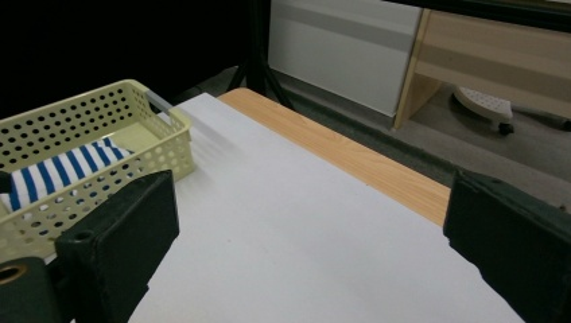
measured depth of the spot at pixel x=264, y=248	34.7 cm
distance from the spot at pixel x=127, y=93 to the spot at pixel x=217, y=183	24.7 cm
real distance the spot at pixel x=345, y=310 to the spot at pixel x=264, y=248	11.1 cm
